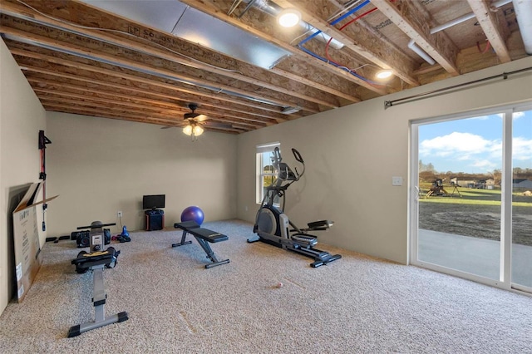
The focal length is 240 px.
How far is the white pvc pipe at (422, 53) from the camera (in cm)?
267.4
